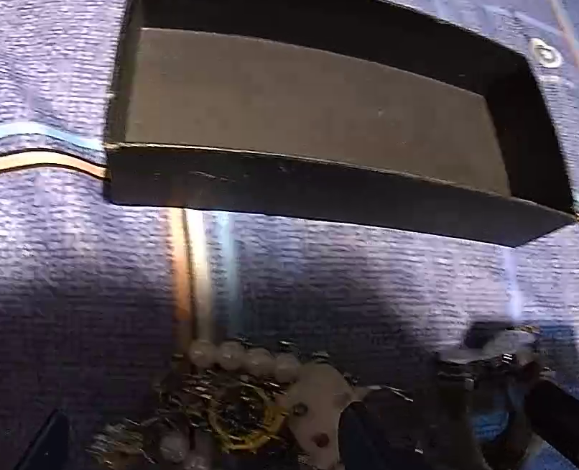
**What distance is the point at (330,107) from the camera at?**
Approximately 20.1 cm.

**How far is the point at (179,363) from me, looking through this camera?**
Around 14.2 cm.

**Quick sanity check: the point at (52,100) more than 30 cm out from the camera?**
no

**depth from camera for the point at (211,66)**
I'd say 18.9 cm.

